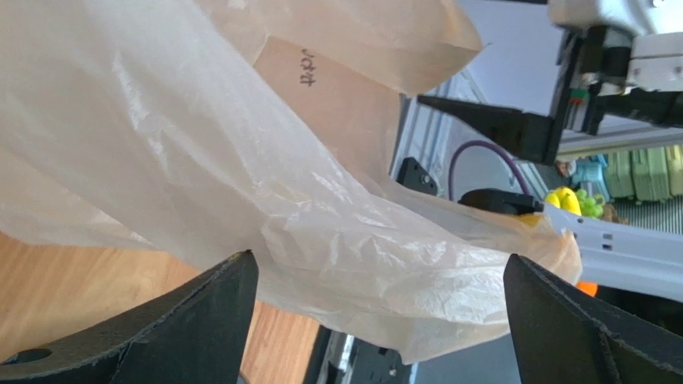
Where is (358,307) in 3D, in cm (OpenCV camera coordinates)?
(0.6, 3.6, 15.4)

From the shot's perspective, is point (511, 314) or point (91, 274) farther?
point (91, 274)

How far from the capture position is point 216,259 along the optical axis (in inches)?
6.16

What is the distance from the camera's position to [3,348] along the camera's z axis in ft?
0.856

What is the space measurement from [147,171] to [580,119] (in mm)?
183

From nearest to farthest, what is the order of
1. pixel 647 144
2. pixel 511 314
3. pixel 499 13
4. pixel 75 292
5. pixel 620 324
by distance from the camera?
pixel 620 324
pixel 511 314
pixel 75 292
pixel 499 13
pixel 647 144

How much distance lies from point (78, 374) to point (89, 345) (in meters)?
0.018

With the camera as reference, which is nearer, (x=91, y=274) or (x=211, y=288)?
(x=211, y=288)

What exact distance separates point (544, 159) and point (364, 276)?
12.0 centimetres

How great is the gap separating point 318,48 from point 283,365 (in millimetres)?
251

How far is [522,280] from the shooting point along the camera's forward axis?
0.127 m

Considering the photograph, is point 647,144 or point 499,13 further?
point 647,144

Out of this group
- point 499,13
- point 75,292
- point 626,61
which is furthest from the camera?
point 499,13

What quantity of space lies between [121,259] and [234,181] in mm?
208

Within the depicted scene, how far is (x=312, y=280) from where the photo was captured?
0.150 metres

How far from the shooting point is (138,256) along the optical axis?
31.9cm

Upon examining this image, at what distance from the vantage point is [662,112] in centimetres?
22.5

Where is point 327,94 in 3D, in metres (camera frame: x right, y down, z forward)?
(-0.009, -0.065, 0.328)

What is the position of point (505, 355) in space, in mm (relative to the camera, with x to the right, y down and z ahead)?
(255, 254, 736)

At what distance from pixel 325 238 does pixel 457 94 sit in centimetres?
58.1

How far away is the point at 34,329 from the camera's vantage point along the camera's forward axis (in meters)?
0.272

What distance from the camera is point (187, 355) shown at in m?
0.098

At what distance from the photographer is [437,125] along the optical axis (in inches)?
24.78
